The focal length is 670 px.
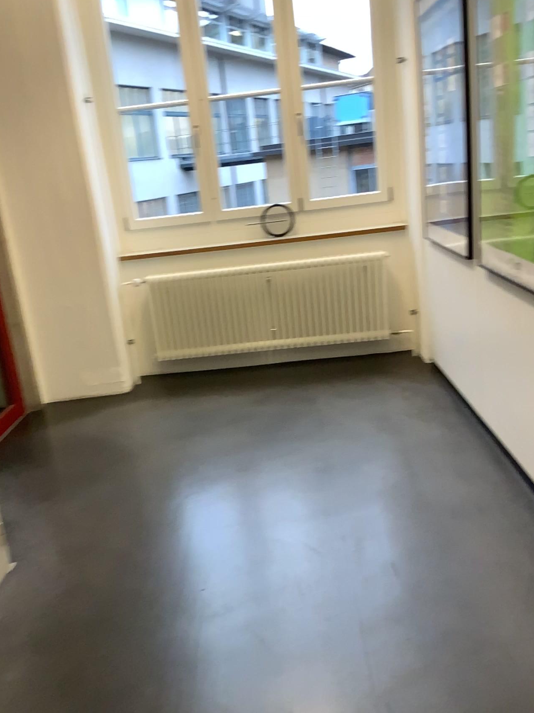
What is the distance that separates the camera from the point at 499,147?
97.8 inches

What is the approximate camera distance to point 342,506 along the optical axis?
2.78 metres

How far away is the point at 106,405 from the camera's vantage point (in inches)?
171

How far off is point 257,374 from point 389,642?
9.09 ft

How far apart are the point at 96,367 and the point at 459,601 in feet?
9.90

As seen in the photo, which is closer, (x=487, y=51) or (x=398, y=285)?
(x=487, y=51)

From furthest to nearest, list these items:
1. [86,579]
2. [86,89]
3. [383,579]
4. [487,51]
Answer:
[86,89] > [487,51] > [86,579] > [383,579]

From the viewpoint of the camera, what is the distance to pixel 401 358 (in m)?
4.61

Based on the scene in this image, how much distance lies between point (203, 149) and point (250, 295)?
40.8 inches

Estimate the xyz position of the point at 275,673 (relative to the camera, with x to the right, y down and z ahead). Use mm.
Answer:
(25, 900, 1915)

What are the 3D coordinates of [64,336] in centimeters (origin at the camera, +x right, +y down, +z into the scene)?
(-132, -13, 435)

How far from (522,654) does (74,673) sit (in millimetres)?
1293

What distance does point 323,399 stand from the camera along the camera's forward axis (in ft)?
13.2

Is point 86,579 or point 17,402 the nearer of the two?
point 86,579

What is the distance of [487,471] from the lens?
2931 mm

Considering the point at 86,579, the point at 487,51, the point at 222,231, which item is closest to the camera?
the point at 86,579

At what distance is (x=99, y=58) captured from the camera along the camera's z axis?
4.37m

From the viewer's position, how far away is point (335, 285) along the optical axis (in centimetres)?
456

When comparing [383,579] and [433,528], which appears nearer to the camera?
[383,579]

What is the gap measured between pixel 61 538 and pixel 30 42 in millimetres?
2862

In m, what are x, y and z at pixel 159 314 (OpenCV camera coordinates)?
(-0.73, -0.29, 4.54)

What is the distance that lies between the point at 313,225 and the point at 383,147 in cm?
69

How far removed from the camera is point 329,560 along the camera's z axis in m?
2.42
